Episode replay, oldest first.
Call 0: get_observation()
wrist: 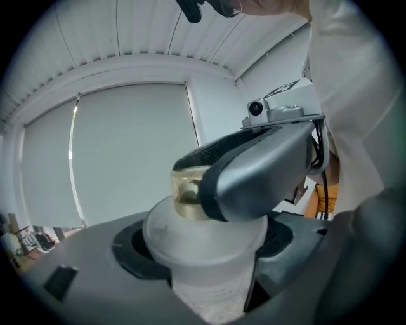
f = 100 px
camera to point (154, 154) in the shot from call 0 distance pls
110.2 centimeters

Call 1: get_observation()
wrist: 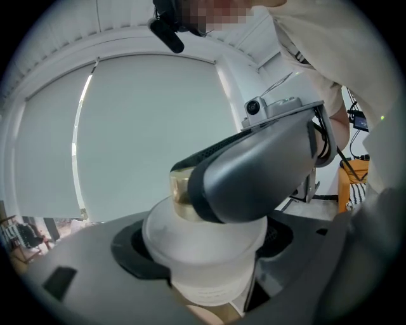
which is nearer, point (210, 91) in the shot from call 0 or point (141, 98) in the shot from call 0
Point (141, 98) in the shot from call 0

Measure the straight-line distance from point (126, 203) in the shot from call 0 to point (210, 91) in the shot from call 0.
195.3 centimeters

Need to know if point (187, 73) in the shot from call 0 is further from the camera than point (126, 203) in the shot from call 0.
Yes

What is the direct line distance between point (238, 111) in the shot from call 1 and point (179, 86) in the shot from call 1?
80.4 centimeters

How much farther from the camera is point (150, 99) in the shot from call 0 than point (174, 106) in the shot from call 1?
26.1 centimeters

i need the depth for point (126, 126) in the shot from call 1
67.8 centimeters

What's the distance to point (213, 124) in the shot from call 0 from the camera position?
127.5 centimeters

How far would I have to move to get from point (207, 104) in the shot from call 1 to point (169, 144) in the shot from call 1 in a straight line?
66.9 centimeters

